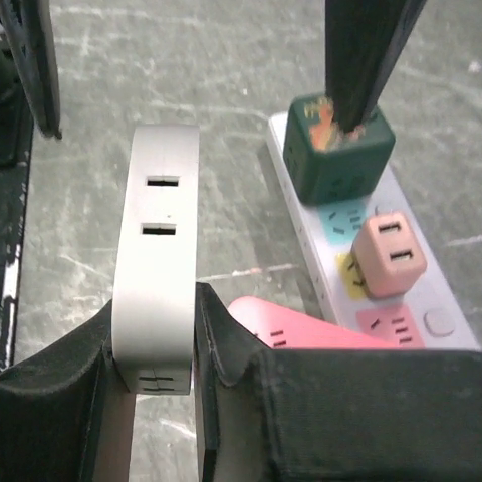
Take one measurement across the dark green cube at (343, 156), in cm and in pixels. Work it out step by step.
Physical span ≈ 7.0 cm
Endpoints: (284, 142), (384, 167)
Span in the image = sqrt((384 - 284)^2 + (167 - 142)^2) = 103 px
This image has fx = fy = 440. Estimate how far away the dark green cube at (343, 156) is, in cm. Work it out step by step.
Distance from the camera = focal length * physical span / span in the image = 440 * 7.0 / 103 = 29.9 cm
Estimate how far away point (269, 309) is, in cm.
26.3
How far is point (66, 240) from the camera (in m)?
0.364
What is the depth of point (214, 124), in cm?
41.2
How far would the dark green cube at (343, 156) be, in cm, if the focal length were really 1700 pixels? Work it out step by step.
Distance from the camera = focal length * physical span / span in the image = 1700 * 7.0 / 103 = 115.5 cm
